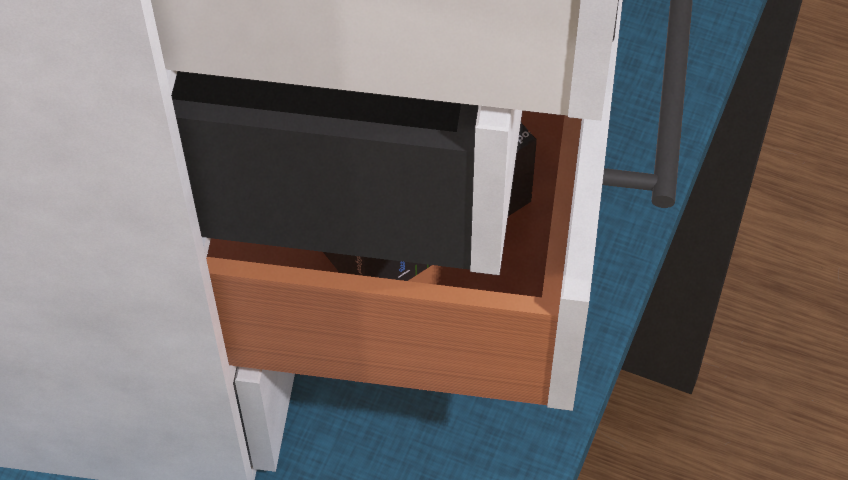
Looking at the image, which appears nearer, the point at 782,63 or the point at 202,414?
the point at 202,414

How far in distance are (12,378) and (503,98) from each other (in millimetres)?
348

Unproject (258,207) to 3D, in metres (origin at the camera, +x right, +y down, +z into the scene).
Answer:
(-0.067, -0.013, 0.759)

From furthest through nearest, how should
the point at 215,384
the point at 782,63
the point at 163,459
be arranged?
the point at 782,63 > the point at 163,459 > the point at 215,384

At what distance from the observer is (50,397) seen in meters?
0.917

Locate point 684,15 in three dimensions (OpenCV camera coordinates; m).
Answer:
(0.128, -0.110, 0.918)

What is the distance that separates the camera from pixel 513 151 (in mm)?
766

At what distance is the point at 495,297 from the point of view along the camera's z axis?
807mm

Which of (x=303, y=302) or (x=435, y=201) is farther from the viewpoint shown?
(x=303, y=302)

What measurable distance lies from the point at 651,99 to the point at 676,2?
0.672 ft

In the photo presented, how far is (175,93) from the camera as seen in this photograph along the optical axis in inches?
32.27

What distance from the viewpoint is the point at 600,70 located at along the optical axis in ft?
2.103

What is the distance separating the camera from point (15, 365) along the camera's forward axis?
890mm

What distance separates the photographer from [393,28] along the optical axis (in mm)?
640

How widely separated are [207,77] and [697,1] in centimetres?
43.5

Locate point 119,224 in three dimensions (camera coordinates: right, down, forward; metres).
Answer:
(-0.123, -0.006, 0.756)

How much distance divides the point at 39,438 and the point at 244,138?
12.38 inches

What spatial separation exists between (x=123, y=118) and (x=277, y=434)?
33.3 centimetres

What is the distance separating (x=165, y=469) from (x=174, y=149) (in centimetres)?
31.8

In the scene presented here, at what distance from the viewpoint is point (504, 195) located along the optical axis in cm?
72.3

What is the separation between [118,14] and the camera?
630 mm

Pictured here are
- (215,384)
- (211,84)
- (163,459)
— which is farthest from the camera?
(163,459)

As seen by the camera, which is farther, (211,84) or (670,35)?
(670,35)
